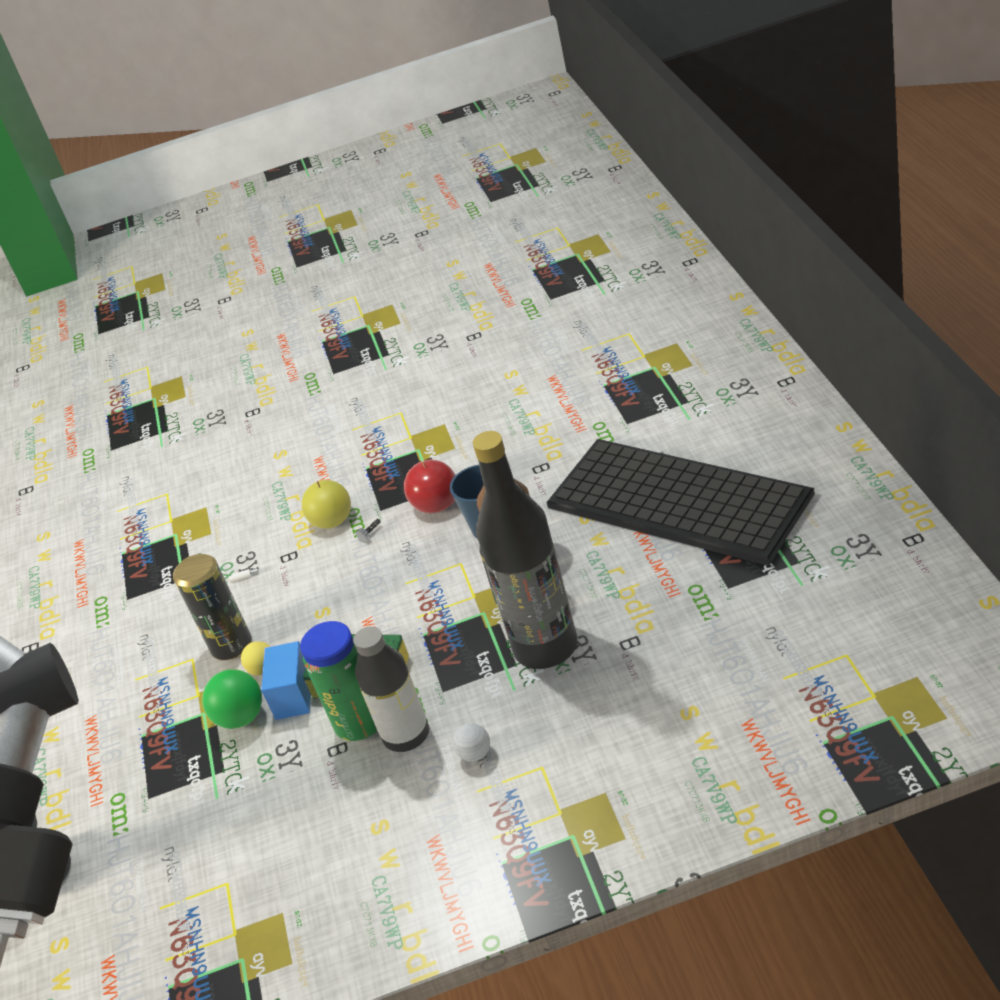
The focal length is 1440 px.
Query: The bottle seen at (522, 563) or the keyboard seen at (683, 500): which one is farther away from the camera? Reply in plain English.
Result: The keyboard is farther.
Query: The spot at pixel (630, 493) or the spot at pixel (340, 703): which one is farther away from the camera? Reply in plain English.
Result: The spot at pixel (630, 493) is farther.
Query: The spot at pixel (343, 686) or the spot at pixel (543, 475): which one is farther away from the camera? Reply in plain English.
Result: The spot at pixel (543, 475) is farther.
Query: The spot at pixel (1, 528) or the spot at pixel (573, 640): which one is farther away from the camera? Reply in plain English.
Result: The spot at pixel (1, 528) is farther.
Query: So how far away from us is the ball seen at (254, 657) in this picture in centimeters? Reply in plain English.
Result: About 167 cm from the camera.
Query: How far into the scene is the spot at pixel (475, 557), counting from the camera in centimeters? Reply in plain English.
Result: The camera is 177 cm from the spot at pixel (475, 557).
